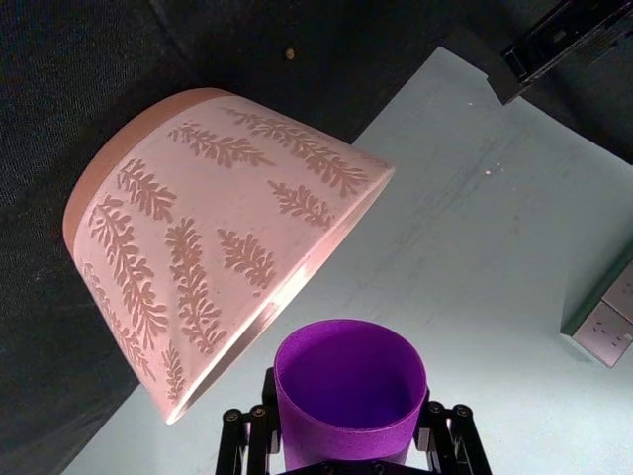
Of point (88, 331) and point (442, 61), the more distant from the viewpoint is point (442, 61).
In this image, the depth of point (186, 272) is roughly 11 cm.
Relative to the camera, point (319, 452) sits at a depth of 12 cm.
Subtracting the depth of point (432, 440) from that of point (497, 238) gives 61 cm.
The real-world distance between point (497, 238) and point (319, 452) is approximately 71 cm.
